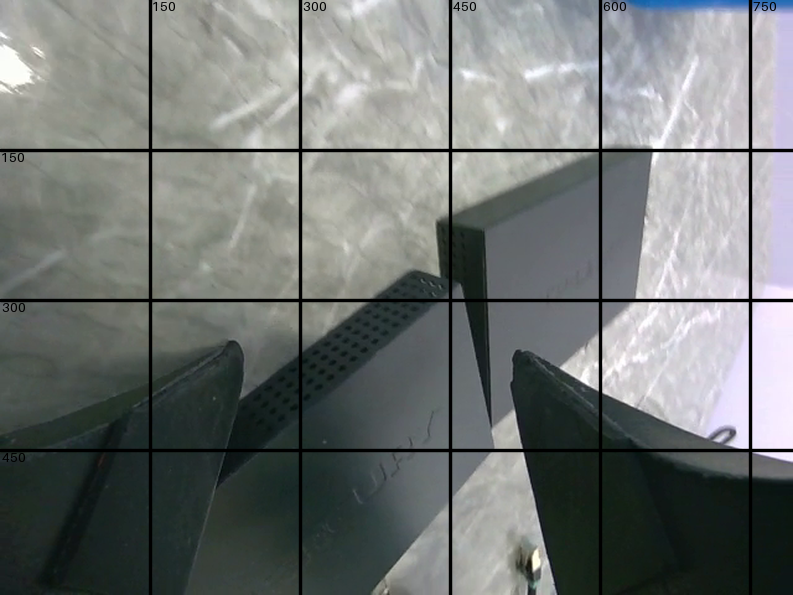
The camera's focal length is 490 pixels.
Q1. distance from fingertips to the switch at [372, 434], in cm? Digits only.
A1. 3.3

